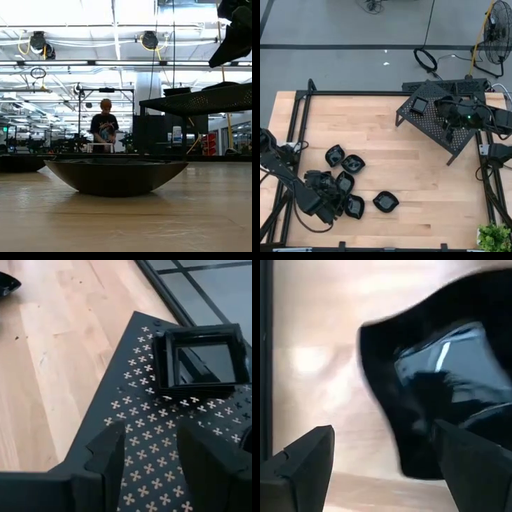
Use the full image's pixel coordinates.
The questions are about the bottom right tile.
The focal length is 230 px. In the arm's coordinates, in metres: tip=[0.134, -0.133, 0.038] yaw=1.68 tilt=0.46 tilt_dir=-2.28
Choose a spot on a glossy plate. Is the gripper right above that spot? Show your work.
Glossy plate: pixel (456, 393)
Spot straight below the gripper: (397, 414)
Gap right in the image: about 0.038 m
Gap up in the image: about 0.015 m
Image right, in the arm's axes = (cos(yaw), sin(yaw)) = (cos(1.68), sin(1.68)) = (-0.109, 0.994)
Image up, in the arm's axes = (-sin(yaw), cos(yaw)) = (-0.994, -0.109)
Move = gap right * image right + gap up * image up = 0.038 * (-0.109, 0.994) + 0.015 * (-0.994, -0.109) = (-0.019, 0.036) m
Target = tip + move = (0.134, -0.133) + (-0.019, 0.036) = (0.115, -0.097) m
Length of the move = sqrt((-0.019)^2 + 0.036^2) = 0.041 m
Lined up (within 0.02 m)? 0.041 >= 0.02, so no
